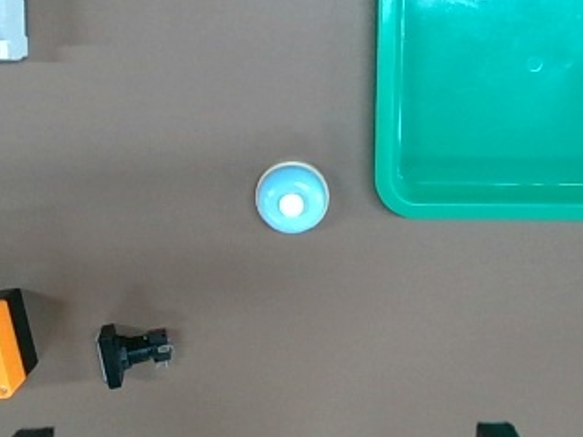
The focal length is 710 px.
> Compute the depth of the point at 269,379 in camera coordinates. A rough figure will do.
Seen from the camera, the point at 269,379 lies at a depth of 27 inches.
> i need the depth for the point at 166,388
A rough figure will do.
The point at 166,388 sits 27 inches from the camera.
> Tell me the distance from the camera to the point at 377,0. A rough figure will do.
The distance from the camera to the point at 377,0 is 22 inches.
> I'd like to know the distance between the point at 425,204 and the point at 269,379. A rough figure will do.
Going straight from the point at 425,204 to the point at 269,379 covers 9 inches.
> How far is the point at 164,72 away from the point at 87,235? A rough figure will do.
The straight-line distance between the point at 164,72 and the point at 87,235 is 6 inches.
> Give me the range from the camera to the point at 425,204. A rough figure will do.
The point at 425,204 lies at roughly 24 inches from the camera.
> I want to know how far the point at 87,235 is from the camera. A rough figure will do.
From where the picture was taken, the point at 87,235 is about 26 inches away.
